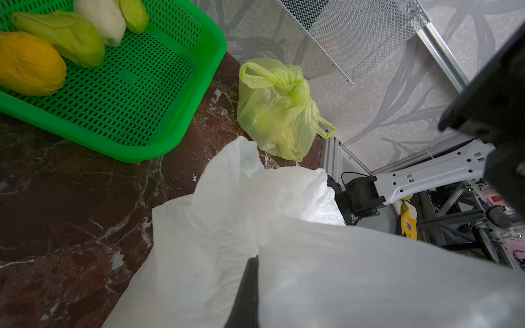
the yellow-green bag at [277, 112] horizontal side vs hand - right
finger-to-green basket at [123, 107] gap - 36.4 centimeters
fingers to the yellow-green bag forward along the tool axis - 37.0 centimeters
